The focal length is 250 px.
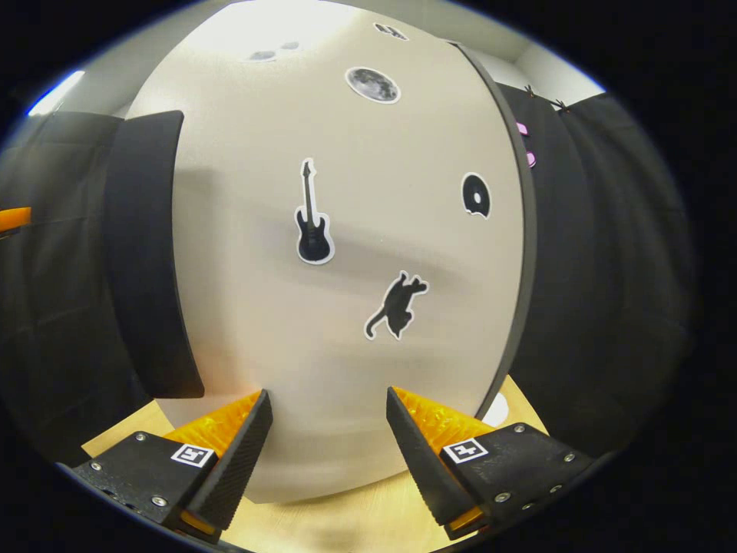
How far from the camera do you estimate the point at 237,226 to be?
106 mm

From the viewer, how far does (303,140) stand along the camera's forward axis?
107 mm

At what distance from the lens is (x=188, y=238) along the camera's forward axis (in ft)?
0.323

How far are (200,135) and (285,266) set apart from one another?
0.324ft

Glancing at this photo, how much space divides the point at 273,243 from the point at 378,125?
0.099 m

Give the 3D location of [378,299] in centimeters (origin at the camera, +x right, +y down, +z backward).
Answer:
(0.6, 1.5, -14.1)

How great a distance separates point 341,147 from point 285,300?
100 millimetres

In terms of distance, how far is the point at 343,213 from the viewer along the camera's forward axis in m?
0.123

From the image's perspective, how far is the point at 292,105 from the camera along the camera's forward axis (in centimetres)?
10.0

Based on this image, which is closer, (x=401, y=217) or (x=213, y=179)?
(x=213, y=179)

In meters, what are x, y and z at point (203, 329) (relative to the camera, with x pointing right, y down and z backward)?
(-0.090, 0.034, -0.110)

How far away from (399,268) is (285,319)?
0.237ft

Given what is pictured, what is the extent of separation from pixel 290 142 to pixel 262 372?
15.0cm

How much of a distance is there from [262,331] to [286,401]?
61 mm

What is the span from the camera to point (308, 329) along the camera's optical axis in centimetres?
13.0

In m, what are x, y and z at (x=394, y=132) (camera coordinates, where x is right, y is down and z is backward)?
(0.019, -0.097, -0.122)

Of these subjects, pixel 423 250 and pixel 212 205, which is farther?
pixel 423 250

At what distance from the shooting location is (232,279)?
0.364 ft

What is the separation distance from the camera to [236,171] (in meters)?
0.100

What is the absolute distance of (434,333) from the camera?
16.2 cm
